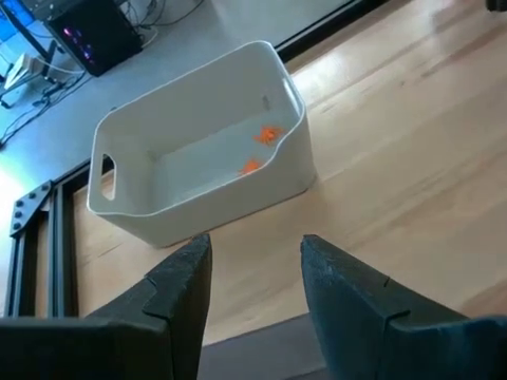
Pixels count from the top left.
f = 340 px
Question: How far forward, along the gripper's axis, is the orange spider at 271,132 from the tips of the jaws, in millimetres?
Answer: Roughly 260 millimetres ahead of the tips.

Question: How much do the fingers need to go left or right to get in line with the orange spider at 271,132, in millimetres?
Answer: 34 millimetres to the right, approximately.

